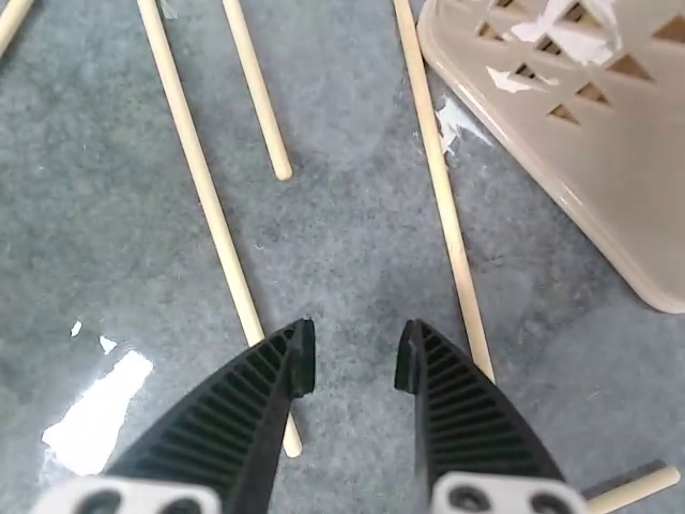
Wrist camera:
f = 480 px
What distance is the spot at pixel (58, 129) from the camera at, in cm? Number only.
17.2
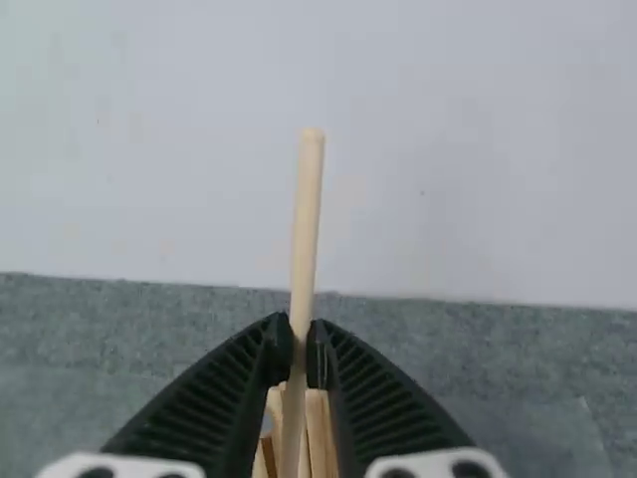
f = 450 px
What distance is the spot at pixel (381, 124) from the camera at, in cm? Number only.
34.4
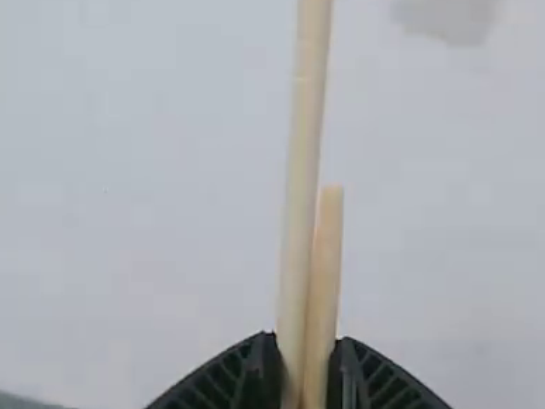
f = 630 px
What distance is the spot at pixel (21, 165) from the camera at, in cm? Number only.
44.6
